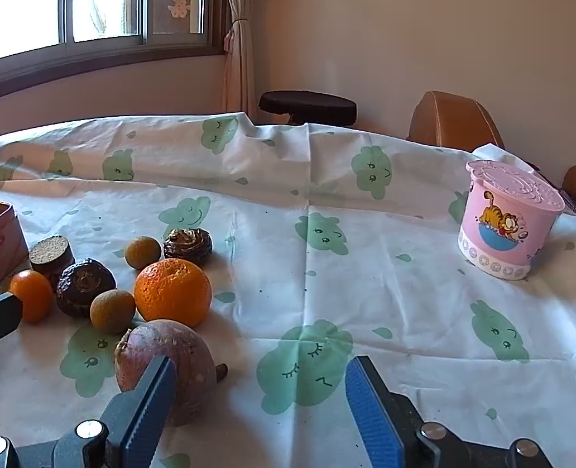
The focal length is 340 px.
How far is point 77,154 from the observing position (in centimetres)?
36.0

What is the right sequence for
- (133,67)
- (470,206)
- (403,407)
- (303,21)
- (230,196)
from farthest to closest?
(303,21) > (133,67) > (230,196) > (470,206) > (403,407)

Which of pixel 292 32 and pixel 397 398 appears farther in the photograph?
pixel 292 32

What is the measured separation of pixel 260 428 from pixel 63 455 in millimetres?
106

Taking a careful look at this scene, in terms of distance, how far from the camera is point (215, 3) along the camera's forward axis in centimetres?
188.5

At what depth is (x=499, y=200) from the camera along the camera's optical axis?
248 mm

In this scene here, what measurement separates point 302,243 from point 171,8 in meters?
2.106

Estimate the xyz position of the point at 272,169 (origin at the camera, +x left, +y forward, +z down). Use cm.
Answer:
(1.5, 35.2, -6.7)

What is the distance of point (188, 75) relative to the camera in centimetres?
186.5

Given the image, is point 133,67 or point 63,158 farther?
point 133,67

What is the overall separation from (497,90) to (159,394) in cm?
253.0

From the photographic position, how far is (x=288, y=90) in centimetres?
240.3

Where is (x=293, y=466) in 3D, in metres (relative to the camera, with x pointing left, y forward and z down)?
(-0.005, 0.125, 0.101)

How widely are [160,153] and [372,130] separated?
7.233 ft

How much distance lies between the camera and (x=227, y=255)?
256 millimetres

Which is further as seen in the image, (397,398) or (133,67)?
(133,67)

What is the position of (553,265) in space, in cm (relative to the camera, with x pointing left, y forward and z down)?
(-26.9, 26.8, 2.2)

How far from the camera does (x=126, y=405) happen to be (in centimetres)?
7.5

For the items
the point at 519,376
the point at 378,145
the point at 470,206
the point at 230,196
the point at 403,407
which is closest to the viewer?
the point at 403,407

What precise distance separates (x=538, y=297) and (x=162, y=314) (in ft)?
1.025

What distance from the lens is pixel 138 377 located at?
12.0cm

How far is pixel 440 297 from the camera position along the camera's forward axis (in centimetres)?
24.1

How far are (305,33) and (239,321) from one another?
97.74 inches
